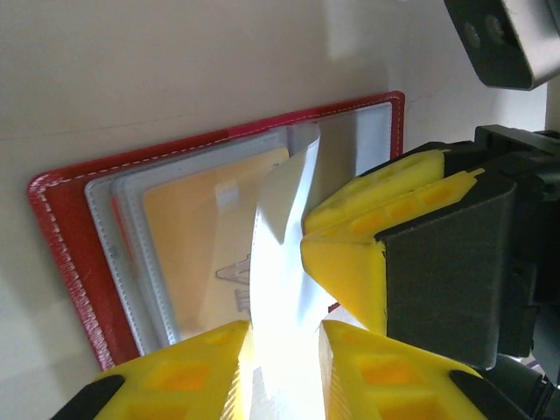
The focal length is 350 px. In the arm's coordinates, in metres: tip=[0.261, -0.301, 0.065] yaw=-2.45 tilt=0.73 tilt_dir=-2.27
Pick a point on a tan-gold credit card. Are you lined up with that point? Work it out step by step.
Tan-gold credit card: pixel (201, 213)
Spot straight below the gripper: (215, 284)
Error right in the image ≈ -0.003 m
Error up in the image ≈ 0.027 m
Image right, in the arm's axes = (cos(yaw), sin(yaw)) = (cos(-2.45), sin(-2.45)) = (-0.770, -0.638)
Image up, in the arm's axes = (-sin(yaw), cos(yaw)) = (0.638, -0.770)
Move = error right × image right + error up × image up = -0.003 × (-0.770, -0.638) + 0.027 × (0.638, -0.770) = (0.020, -0.019) m
New position = tip + move = (0.261, -0.301) + (0.020, -0.019) = (0.281, -0.320) m
Length of the move = √(0.020² + (-0.019)²) = 0.028 m
Lined up (within 0.02 m)? 0.028 ≥ 0.02, so no
